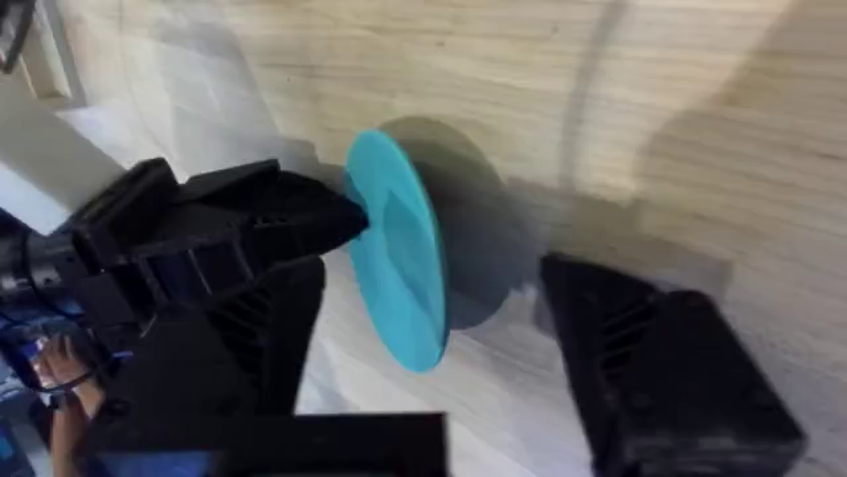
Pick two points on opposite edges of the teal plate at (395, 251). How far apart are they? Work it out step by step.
True span: about 11.0 cm
Opposite edges: (374, 130), (419, 371)
Span in the image = sqrt((419 - 374)^2 + (371 - 130)^2) = 245 px
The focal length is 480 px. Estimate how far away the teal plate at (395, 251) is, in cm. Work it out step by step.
Depth = focal length * true span / span in the image = 480 * 11.0 / 245 = 21.6 cm
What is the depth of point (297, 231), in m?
0.229
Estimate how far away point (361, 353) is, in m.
0.322
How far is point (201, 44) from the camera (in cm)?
30.9
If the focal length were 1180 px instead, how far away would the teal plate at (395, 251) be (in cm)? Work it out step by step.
Depth = focal length * true span / span in the image = 1180 * 11.0 / 245 = 53.0 cm
